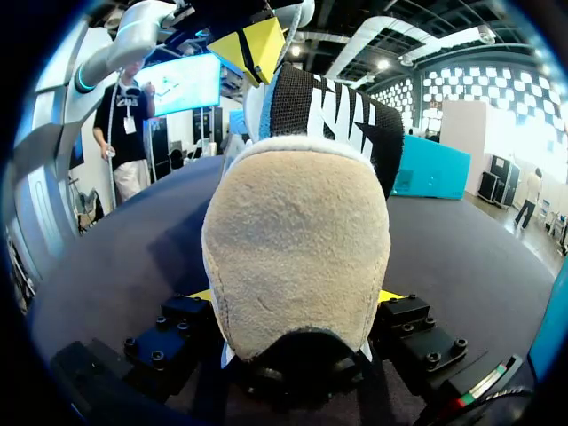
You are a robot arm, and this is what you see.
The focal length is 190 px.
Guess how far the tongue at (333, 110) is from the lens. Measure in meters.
About 0.065 m.
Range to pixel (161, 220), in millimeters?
About 250 mm.
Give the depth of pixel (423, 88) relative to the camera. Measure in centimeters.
About 402.9 cm.
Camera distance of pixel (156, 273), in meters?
About 0.149 m.
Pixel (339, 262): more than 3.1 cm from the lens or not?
Yes.
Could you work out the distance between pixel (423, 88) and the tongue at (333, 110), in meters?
About 7.267 m.
